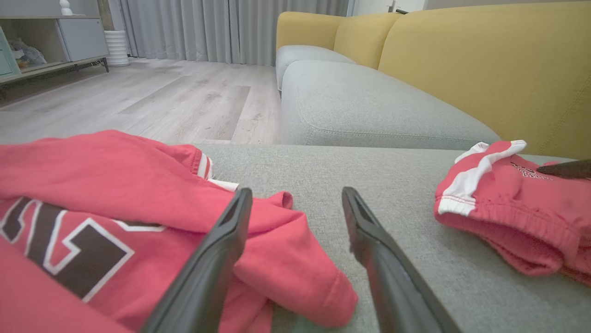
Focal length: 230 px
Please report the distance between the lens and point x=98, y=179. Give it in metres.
~0.110 m

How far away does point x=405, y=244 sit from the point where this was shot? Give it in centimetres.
~16.9 cm

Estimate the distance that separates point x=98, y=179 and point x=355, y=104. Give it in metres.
~0.554 m

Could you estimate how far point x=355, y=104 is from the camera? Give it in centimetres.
~56.8 cm

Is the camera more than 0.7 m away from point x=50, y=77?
Yep

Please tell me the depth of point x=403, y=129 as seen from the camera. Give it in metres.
~0.511 m

